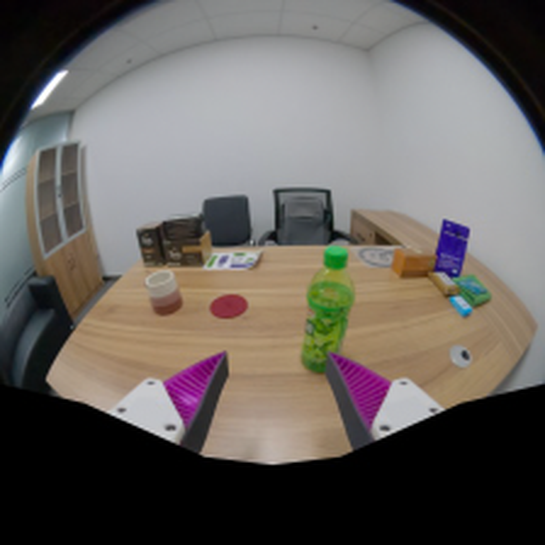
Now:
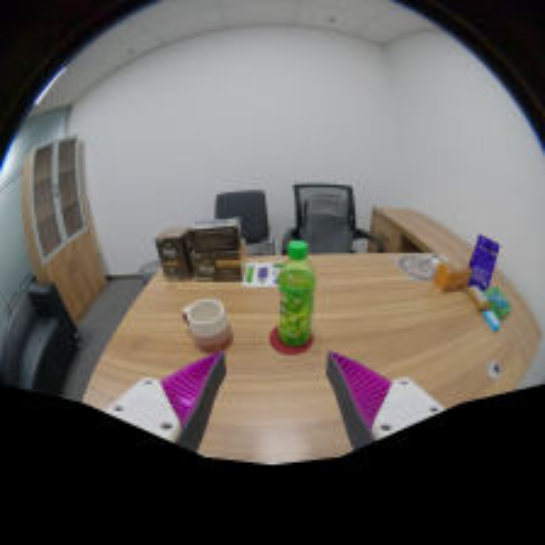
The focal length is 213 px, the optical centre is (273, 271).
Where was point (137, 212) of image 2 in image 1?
[133, 216]
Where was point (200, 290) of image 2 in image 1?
[169, 273]
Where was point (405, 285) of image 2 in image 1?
[357, 271]
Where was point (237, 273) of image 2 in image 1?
[199, 258]
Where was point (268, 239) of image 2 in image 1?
[250, 241]
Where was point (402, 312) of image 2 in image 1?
hidden
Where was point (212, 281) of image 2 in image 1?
[180, 265]
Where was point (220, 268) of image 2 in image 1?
[185, 254]
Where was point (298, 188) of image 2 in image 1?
[277, 192]
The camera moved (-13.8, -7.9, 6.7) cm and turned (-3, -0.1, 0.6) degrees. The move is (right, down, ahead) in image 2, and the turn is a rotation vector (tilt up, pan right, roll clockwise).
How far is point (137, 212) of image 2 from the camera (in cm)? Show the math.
Match in image 1: (133, 216)
Lens distortion: too large to triangulate
Depth by eye ≈ 170.8 cm
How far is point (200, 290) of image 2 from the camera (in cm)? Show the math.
Match in image 1: (169, 273)
Lens distortion: too large to triangulate
Depth by eye ≈ 57.7 cm
